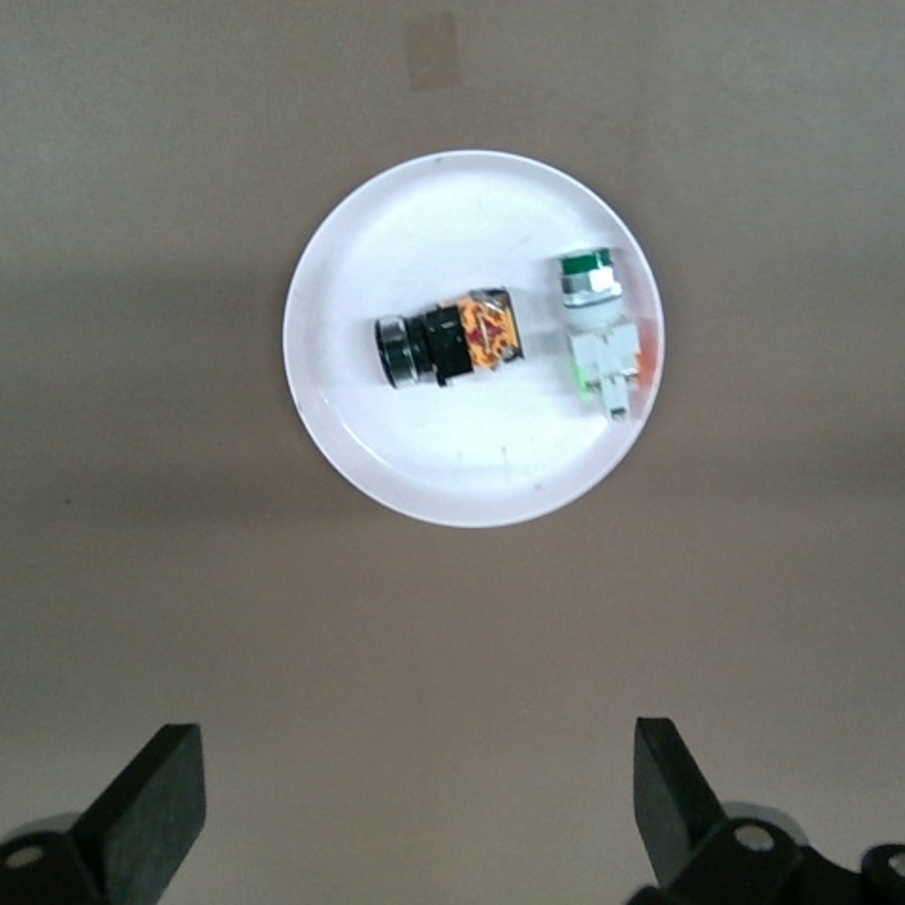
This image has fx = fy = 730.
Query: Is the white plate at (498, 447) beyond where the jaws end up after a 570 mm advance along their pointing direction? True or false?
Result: False
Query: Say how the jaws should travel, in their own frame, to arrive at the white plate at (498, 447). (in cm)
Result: 2.5 cm right, then 4.9 cm up, then 23.3 cm forward
